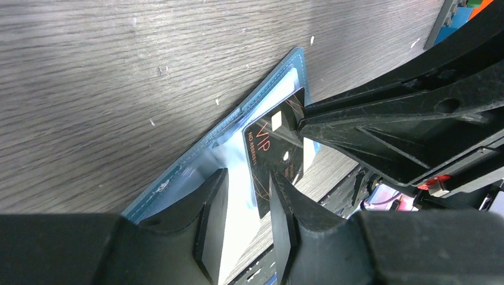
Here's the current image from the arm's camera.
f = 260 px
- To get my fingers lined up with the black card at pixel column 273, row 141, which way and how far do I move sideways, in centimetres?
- Right 1.7 centimetres.
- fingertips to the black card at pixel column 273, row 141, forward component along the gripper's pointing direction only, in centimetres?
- 2.5 centimetres.
